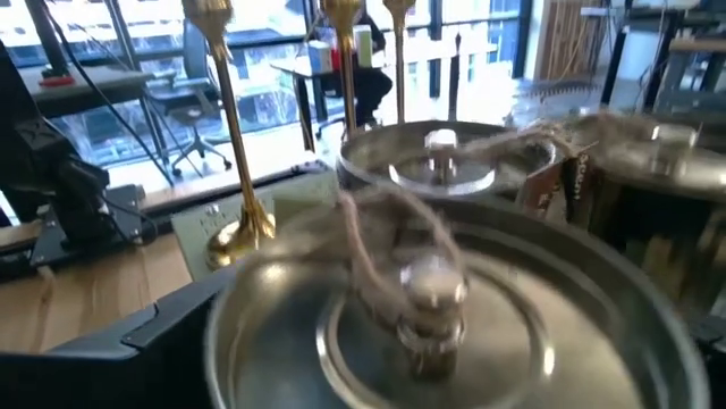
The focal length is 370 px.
Does point (86, 197) appear deeper in the image than point (106, 147)?
=> no
closer to camera: point (243, 23) or point (572, 63)?
=> Point (243, 23), I think.
how far is it point (106, 147) to point (667, 334)
=> I'd say 350 cm.
Find the distance between point (79, 77) and the camera.
=> Around 99 cm.
In this picture, how far from the camera is point (667, 334)?
=> Depth: 6 cm.
depth from camera for point (183, 136)
=> I'd estimate 308 cm.
